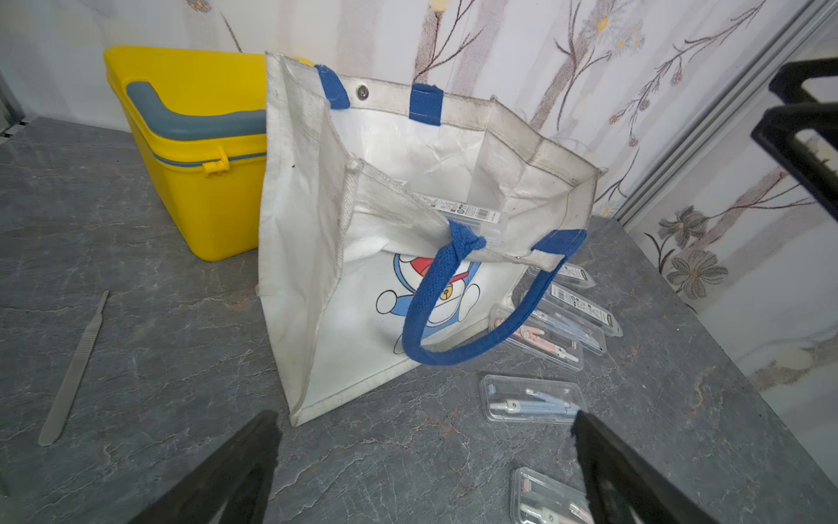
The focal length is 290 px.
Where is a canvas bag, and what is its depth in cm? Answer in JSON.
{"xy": [382, 280], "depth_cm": 24.7}
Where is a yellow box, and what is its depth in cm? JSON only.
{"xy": [190, 95], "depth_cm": 25.6}
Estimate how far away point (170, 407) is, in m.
0.238
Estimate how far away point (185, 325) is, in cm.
27.9
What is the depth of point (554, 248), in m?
0.254
